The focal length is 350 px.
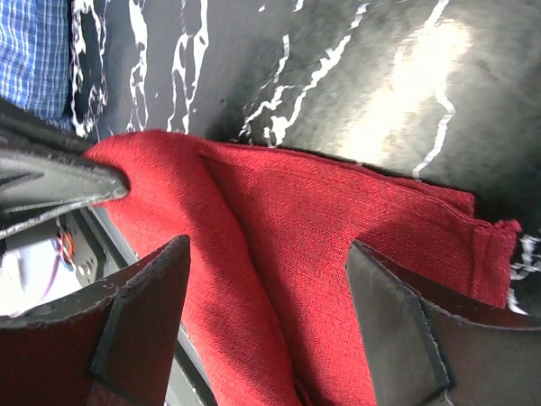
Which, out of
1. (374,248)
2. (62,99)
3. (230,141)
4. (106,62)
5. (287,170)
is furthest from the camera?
(62,99)

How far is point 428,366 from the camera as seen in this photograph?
73 mm

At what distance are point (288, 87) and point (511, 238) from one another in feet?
0.333

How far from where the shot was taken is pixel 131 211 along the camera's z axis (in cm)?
17.0

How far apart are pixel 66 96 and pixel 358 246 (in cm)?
29.7

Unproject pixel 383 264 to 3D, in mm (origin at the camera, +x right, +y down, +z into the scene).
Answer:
(35, 19, 110)

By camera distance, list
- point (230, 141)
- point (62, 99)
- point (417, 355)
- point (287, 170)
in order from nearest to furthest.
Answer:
point (417, 355)
point (287, 170)
point (230, 141)
point (62, 99)

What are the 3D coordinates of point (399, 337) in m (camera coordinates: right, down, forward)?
(0.033, 0.034, 0.090)

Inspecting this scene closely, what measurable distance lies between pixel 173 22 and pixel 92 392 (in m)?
0.186

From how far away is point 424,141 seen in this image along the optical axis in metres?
0.121

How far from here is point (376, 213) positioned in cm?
13.7

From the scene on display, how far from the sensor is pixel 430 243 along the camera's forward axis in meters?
0.126

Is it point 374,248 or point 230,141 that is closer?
point 374,248

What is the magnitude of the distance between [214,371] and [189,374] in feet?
0.478

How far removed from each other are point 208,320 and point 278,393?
4.9 centimetres

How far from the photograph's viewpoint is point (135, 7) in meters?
0.214

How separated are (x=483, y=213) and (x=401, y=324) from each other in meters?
0.052

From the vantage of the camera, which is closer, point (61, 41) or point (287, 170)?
point (287, 170)

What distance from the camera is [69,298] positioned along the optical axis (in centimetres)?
8.6

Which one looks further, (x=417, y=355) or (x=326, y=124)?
(x=326, y=124)

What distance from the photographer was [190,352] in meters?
0.298

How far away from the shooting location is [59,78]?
0.292m

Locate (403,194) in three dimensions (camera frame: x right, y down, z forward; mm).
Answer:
(48, -3, 128)
